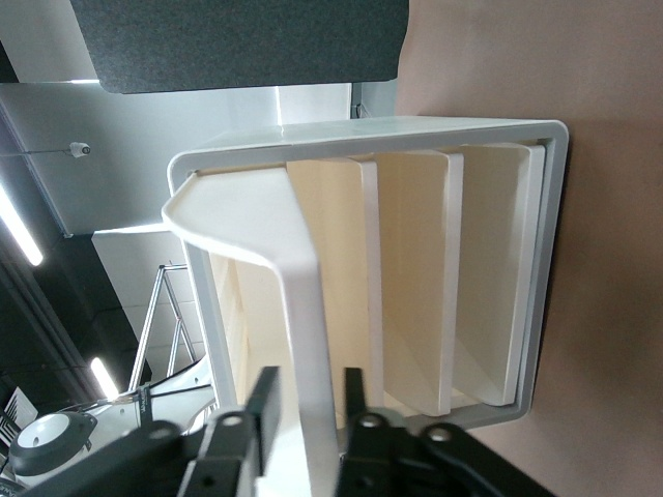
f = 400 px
The depth of the point at (647, 346) is 26 centimetres.
In terms of distance to the camera, between the point at (636, 19) and the point at (439, 343) the larger belongs to the point at (439, 343).
Behind the point at (600, 90), at a greater camera distance, sits the point at (469, 107), by 18 centimetres.
Looking through the camera, the point at (534, 290) is about 34 centimetres away.
The range from the camera to the point at (205, 175) is 27 centimetres.
